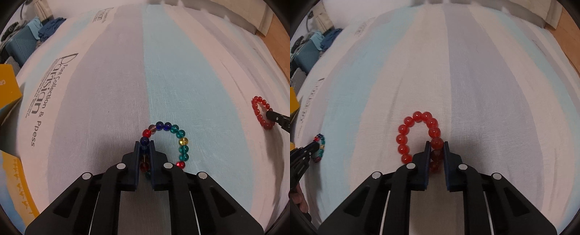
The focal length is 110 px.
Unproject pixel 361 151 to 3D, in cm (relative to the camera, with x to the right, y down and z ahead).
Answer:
(-11.3, 5.0, 12.9)

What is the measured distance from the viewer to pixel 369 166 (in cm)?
12.0

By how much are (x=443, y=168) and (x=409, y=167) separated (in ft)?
0.195

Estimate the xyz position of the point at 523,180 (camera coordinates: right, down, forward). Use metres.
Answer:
(0.120, 0.088, 0.103)

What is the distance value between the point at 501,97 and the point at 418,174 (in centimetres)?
17.0

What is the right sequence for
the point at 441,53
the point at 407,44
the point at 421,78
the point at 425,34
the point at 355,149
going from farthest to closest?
1. the point at 425,34
2. the point at 407,44
3. the point at 441,53
4. the point at 421,78
5. the point at 355,149

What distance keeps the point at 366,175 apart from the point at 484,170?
15.6cm

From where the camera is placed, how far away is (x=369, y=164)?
0.122 meters

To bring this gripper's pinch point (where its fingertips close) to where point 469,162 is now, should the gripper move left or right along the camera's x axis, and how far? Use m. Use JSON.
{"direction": "right", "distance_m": 0.036}

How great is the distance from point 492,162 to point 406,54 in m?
0.271

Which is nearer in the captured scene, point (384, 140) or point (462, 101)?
point (384, 140)

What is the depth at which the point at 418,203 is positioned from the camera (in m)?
0.101

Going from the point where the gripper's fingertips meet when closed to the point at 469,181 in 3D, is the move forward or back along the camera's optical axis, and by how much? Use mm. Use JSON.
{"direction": "back", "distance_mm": 73}

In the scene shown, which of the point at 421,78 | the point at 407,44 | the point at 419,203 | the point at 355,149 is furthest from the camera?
the point at 407,44

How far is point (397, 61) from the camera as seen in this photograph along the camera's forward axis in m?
0.216

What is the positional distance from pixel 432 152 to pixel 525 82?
238 mm

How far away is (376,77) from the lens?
19.6cm

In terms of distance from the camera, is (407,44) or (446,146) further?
(407,44)

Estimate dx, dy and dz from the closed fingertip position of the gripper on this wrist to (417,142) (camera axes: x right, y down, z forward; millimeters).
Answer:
(-27, -6, 7)

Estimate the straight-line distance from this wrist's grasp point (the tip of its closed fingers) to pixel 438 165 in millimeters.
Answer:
20

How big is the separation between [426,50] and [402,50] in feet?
0.211

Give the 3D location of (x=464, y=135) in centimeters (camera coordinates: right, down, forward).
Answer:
(3.4, 2.3, 13.8)

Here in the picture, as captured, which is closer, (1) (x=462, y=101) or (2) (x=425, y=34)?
(1) (x=462, y=101)

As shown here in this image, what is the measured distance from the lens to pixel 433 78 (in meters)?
0.185

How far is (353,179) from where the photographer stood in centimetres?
10.9

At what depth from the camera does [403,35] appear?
0.928ft

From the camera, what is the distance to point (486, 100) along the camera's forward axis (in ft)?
0.530
